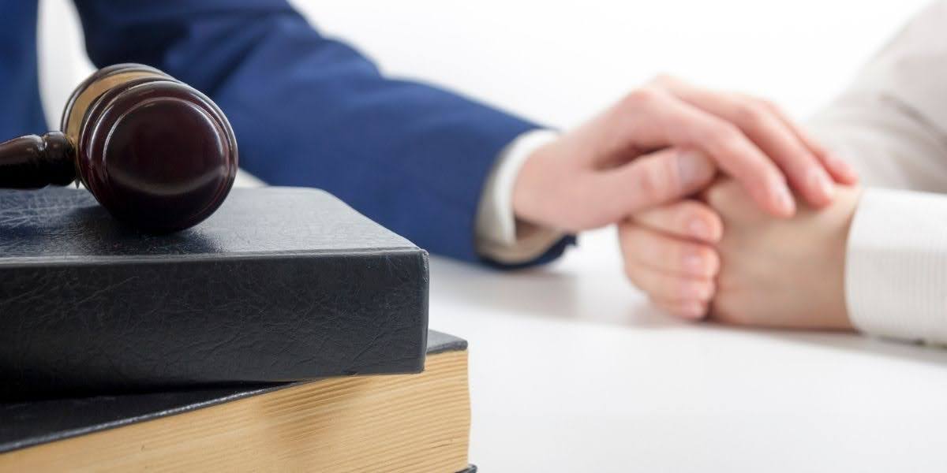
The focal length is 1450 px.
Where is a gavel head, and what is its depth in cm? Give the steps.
Pixel: (150, 147)
Edges: (77, 87), (218, 204)
Apparent size = sqrt((218 - 77)^2 + (204 - 87)^2) = 183 px
Physical size ≈ 6.0 cm
Depth = focal length * physical size / apparent size = 1450 * 6.0 / 183 = 47.5 cm
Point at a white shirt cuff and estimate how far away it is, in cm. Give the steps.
Pixel: (501, 207)
Edges: (506, 263), (519, 135)
Apparent size = sqrt((519 - 506)^2 + (263 - 135)^2) = 129 px
Physical size ≈ 7.0 cm
Depth = focal length * physical size / apparent size = 1450 * 7.0 / 129 = 78.7 cm
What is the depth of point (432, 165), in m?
0.81
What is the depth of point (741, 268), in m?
0.69
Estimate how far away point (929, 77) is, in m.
0.83
